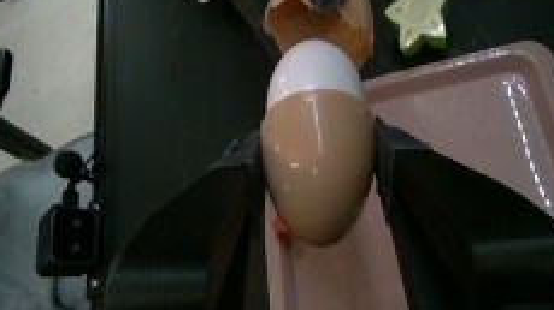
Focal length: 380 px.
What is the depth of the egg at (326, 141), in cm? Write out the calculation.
Real span ≈ 3.6 cm
Endpoints: (261, 141), (372, 141)
Span in the image = 372 − 261 = 111 px
Distance from the camera = focal length × real span ÷ span in the image = 380 × 3.6 ÷ 111 = 12.3 cm
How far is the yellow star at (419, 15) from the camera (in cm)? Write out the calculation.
Real span ≈ 4.0 cm
Endpoints: (386, 12), (441, 17)
Span in the image = √((441 − 386)² + (17 − 12)²) = 55 px
Distance from the camera = focal length × real span ÷ span in the image = 380 × 4.0 ÷ 55 = 27.6 cm
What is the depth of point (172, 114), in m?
0.393
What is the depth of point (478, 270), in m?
0.071
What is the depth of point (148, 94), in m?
0.417
